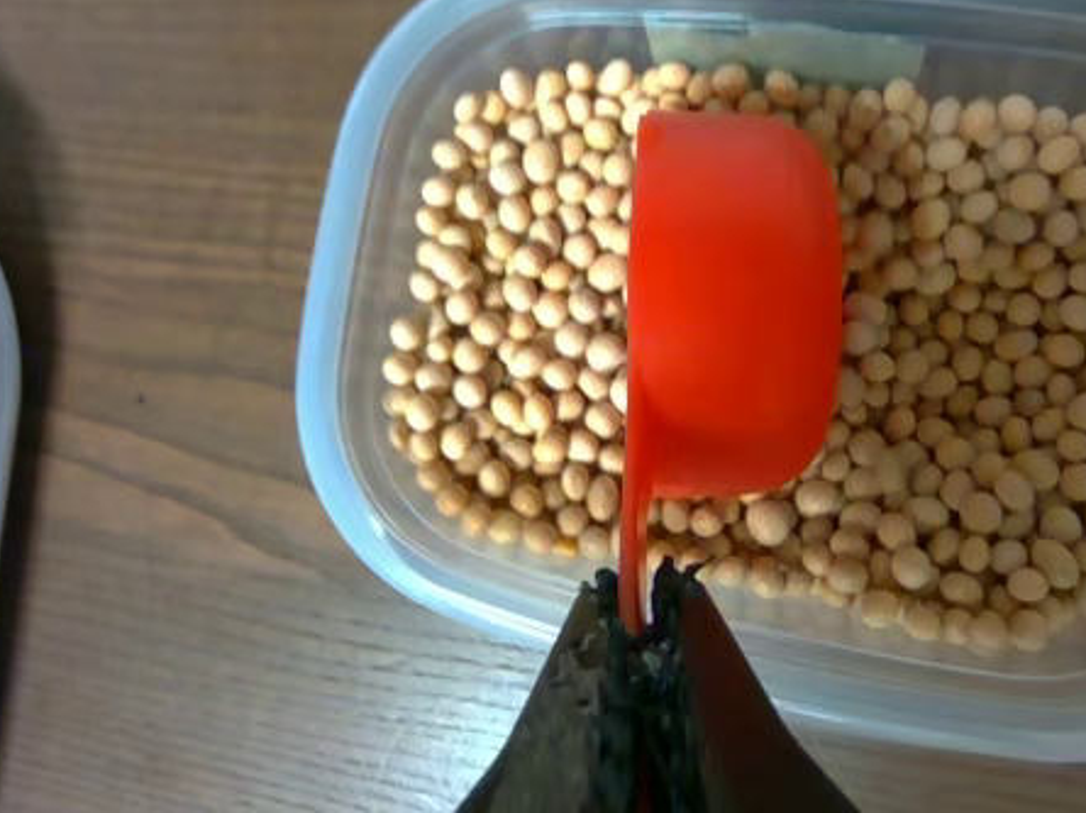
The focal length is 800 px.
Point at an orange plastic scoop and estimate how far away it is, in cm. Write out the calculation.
Location: (733, 262)
Endpoints: (628, 370), (835, 376)
Size in the image = sqrt((835 - 628)^2 + (376 - 370)^2) = 207 px
Physical size: about 2.8 cm
Depth = focal length * physical size / size in the image = 800 * 2.8 / 207 = 10.8 cm
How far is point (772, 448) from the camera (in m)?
0.104
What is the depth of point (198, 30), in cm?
23.4
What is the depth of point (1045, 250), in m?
0.139
